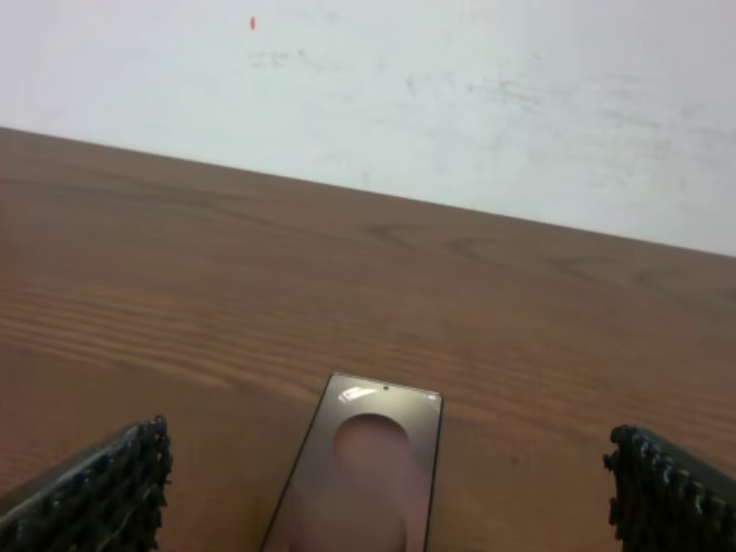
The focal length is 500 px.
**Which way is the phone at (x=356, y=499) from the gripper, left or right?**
Left!

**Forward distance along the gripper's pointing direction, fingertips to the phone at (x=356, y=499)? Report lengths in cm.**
I'd say 11.7 centimetres.

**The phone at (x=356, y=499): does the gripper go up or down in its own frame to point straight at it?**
The gripper should go down.

